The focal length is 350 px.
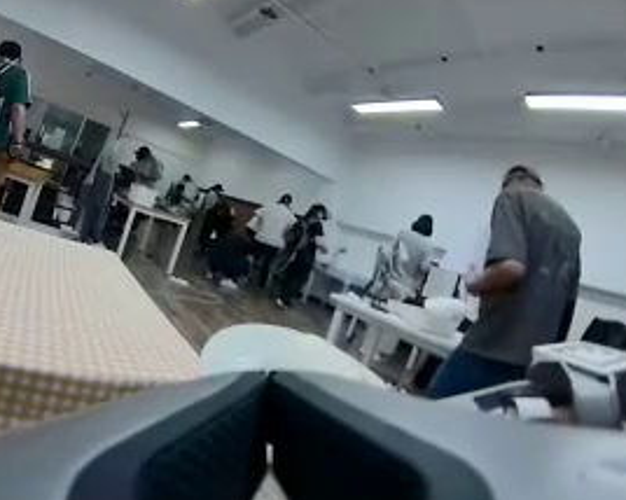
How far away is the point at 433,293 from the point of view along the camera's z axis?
4.009m

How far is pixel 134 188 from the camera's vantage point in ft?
11.410

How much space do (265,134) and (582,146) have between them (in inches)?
160.93

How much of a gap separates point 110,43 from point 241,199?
3160 mm

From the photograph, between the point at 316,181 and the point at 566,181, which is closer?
the point at 566,181

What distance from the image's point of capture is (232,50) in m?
3.995

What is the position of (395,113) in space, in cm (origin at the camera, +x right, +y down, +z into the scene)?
(125.8, -196.8, 491.3)

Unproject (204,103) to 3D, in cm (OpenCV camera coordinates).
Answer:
(-133.4, -181.7, 398.8)

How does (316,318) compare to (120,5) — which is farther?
(316,318)

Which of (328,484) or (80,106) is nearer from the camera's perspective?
(328,484)

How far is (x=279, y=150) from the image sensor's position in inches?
194.20

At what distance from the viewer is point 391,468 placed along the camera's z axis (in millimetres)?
73

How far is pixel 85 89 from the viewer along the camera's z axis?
4.423 m

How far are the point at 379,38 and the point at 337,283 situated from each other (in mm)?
3389

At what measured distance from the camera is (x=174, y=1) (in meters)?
3.286

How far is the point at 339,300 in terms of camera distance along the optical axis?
6.941ft

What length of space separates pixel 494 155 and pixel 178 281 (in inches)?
167.85
